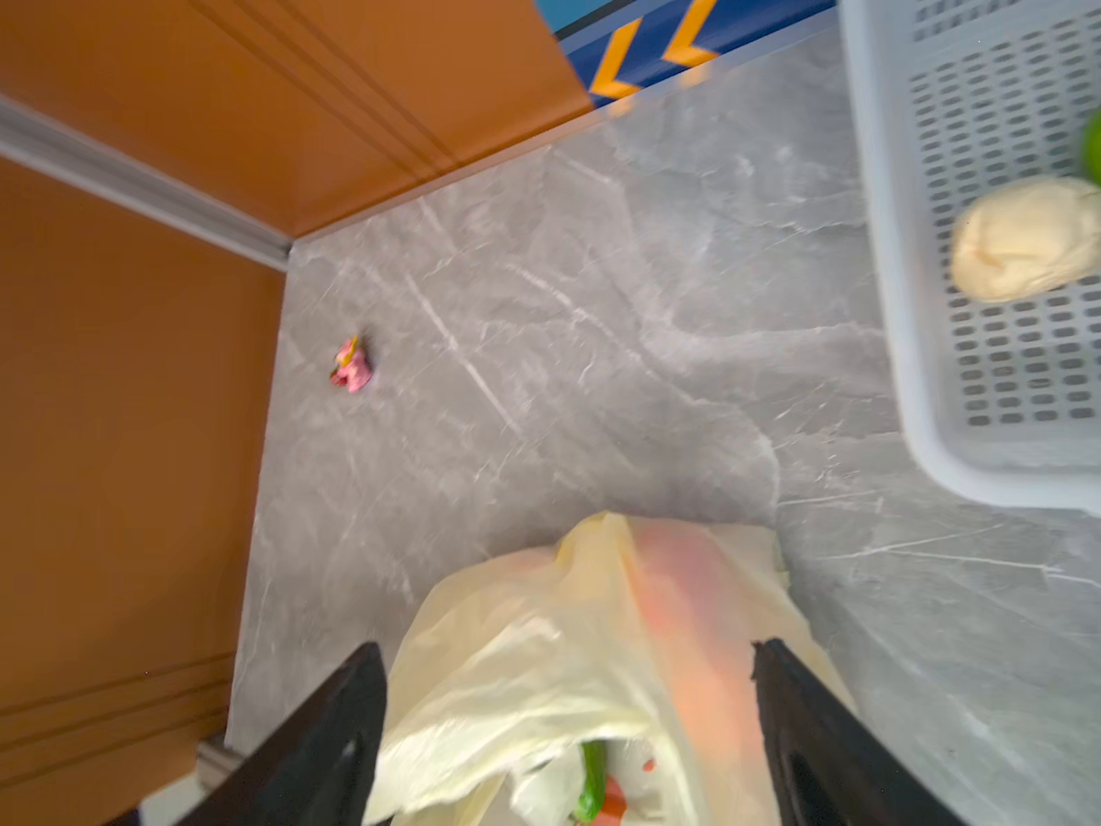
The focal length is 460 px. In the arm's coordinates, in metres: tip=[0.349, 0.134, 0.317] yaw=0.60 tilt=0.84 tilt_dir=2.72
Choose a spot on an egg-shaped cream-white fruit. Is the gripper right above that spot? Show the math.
Egg-shaped cream-white fruit: pixel (1040, 239)
Where the gripper would land: (759, 553)
Error right in the picture ~ 0.163 m
Error up in the picture ~ 0.160 m
Picture right, in the arm's axes = (cos(yaw), sin(yaw)) = (cos(0.60), sin(0.60)) = (0.825, 0.565)
Picture up, in the arm's axes = (-sin(yaw), cos(yaw)) = (-0.565, 0.825)
Move = error right * picture right + error up * picture up = 0.163 * (0.825, 0.565) + 0.160 * (-0.565, 0.825) = (0.044, 0.224) m
New position = tip + move = (0.349, 0.134) + (0.044, 0.224) = (0.393, 0.358) m
Length of the move = sqrt(0.044**2 + 0.224**2) = 0.228 m
Lined up (within 0.02 m)? 0.228 >= 0.02, so no
